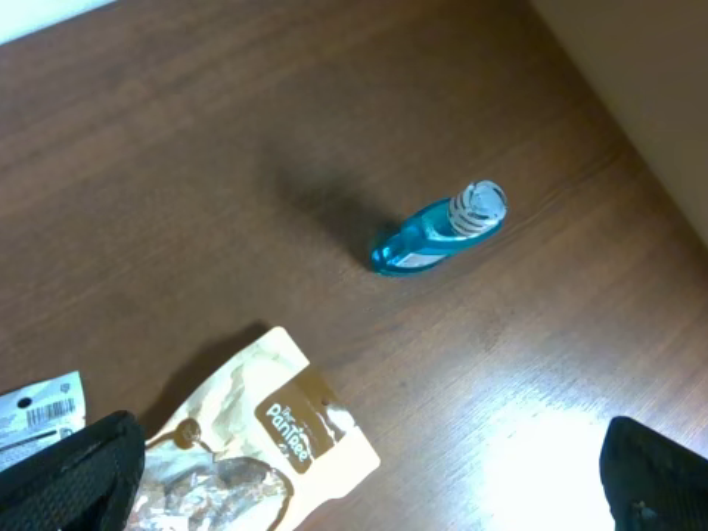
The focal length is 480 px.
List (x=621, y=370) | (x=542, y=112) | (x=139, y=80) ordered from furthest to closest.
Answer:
(x=542, y=112) → (x=621, y=370) → (x=139, y=80)

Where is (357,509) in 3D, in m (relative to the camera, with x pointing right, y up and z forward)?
(0.004, -0.217, 0.424)

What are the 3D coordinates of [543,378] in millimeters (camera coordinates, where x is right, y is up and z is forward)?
(195, -116, 484)

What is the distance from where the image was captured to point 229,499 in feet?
1.26

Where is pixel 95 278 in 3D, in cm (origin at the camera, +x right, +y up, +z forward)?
(-22.5, -1.1, 42.2)

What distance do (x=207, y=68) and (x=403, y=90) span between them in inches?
8.07

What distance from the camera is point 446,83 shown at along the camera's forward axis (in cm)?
53.4

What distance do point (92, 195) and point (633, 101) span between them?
1.930ft

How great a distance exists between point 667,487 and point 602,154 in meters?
0.57

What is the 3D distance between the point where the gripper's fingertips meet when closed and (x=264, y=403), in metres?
0.32

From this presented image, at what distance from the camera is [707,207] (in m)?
0.54

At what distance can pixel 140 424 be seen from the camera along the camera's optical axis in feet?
1.33

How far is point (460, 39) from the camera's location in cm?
55.2

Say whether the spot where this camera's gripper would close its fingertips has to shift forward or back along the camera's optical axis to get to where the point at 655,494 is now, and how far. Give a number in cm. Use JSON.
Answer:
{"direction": "back", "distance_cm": 1.9}

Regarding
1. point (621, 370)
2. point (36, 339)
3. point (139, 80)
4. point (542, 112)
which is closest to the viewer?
point (36, 339)

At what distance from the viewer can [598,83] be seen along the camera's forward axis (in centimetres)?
57.3

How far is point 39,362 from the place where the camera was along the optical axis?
0.40m

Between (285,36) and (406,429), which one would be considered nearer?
(406,429)

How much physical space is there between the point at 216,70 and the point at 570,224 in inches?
16.23

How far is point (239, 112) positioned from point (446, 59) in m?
0.24

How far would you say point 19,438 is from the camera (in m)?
0.37

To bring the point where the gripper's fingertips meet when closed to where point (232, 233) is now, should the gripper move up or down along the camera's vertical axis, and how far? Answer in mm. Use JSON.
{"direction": "up", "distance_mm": 64}

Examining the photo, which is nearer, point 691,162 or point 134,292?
point 134,292

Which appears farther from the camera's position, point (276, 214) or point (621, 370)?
point (621, 370)

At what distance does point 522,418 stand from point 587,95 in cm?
39.2

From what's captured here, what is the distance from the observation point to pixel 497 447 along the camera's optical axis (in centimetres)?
46.0

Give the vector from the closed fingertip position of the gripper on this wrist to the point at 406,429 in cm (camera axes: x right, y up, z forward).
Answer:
(4.6, -11.9, 35.2)
